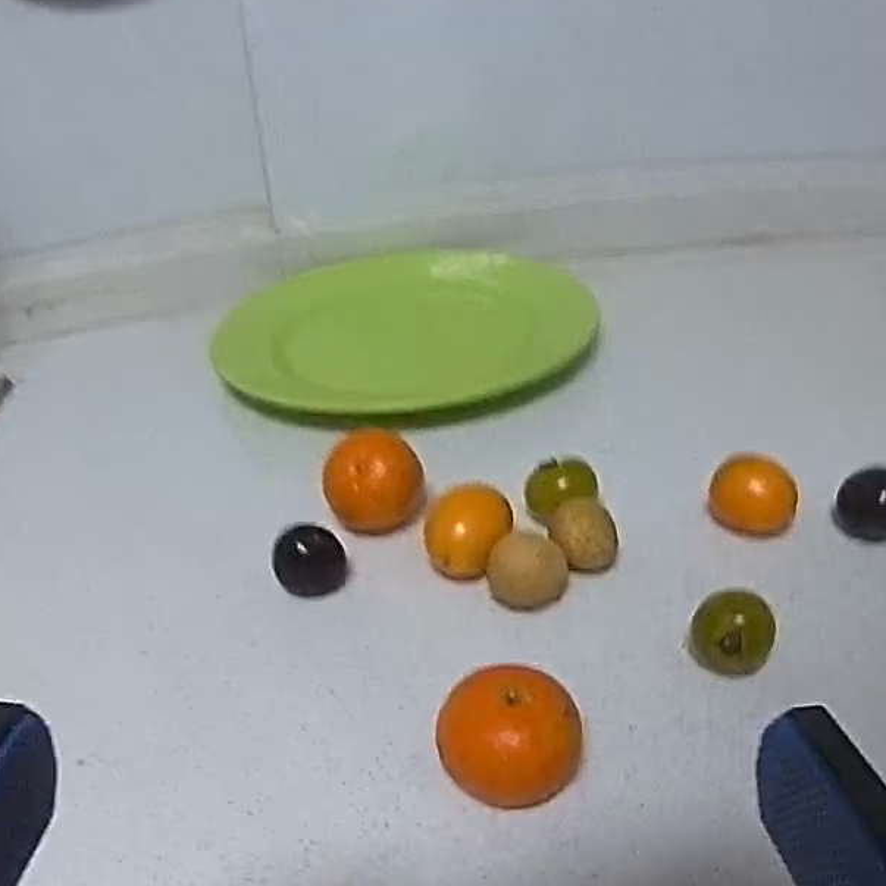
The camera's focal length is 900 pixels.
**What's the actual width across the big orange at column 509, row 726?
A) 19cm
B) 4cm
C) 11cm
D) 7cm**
B)

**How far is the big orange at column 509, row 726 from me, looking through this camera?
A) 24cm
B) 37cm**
A)

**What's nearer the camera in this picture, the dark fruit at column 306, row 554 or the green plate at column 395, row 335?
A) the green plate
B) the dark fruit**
B)

